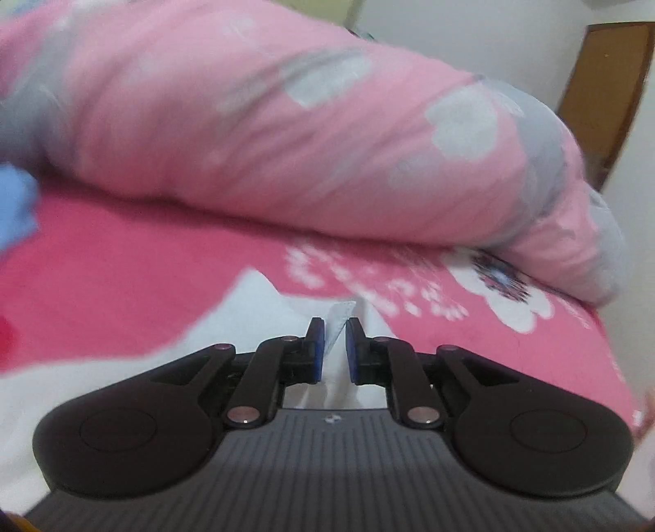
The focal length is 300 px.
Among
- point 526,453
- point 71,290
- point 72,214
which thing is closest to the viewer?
point 526,453

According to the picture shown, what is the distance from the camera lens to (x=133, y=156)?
221 millimetres

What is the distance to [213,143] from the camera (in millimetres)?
229

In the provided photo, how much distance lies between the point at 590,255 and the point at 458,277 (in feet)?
0.922

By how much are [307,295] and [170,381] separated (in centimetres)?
19.1

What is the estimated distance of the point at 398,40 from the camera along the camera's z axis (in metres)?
1.589

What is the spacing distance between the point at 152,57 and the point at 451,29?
2.049 m

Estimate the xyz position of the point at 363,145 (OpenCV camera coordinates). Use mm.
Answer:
(26, -94, 249)

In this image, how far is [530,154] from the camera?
0.285 metres

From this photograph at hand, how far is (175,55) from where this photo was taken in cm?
19.1

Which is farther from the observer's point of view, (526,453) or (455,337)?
(455,337)

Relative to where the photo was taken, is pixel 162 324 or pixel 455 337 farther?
pixel 455 337

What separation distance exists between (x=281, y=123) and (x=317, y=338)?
19.3cm

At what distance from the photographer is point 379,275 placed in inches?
12.08

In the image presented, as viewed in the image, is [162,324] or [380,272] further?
[380,272]

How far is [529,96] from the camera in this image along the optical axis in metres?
0.312

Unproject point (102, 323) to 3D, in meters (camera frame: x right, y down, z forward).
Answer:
(-0.160, 0.047, 0.164)

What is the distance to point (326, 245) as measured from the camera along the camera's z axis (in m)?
0.316

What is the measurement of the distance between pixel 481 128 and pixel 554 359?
0.955ft

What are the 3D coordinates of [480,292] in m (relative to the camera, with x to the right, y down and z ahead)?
(0.187, 0.046, 0.356)

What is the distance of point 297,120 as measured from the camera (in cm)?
23.4

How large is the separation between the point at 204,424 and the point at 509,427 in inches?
2.36

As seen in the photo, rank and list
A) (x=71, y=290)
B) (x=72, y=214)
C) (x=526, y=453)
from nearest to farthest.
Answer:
1. (x=526, y=453)
2. (x=71, y=290)
3. (x=72, y=214)
